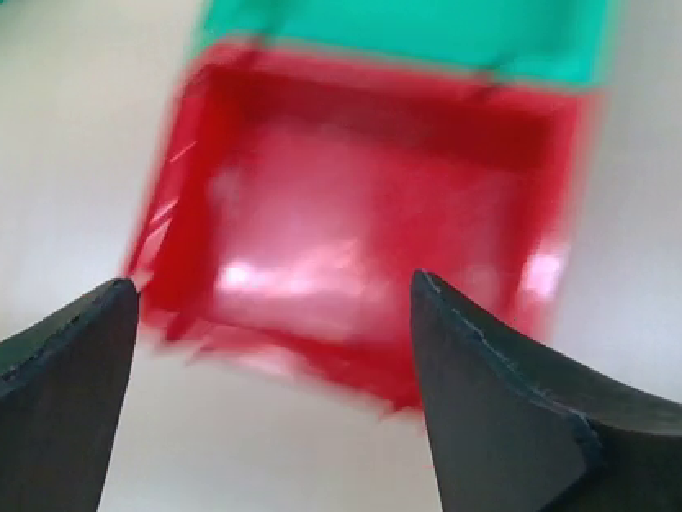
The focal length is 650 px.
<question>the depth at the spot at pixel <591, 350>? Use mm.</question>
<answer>The depth of the spot at pixel <591, 350> is 284 mm.</answer>
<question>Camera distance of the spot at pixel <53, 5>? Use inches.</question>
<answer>The camera is separated from the spot at pixel <53, 5> by 14.1 in.</answer>
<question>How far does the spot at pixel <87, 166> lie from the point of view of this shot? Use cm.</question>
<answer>From the viewpoint of this photo, the spot at pixel <87, 166> is 34.0 cm away.</answer>
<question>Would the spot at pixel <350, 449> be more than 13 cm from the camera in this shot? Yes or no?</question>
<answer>yes</answer>
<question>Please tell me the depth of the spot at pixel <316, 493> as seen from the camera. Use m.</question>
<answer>The camera is separated from the spot at pixel <316, 493> by 0.298 m.</answer>
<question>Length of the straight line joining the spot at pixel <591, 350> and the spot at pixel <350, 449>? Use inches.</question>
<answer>The segment joining the spot at pixel <591, 350> and the spot at pixel <350, 449> has a length of 4.4 in.</answer>
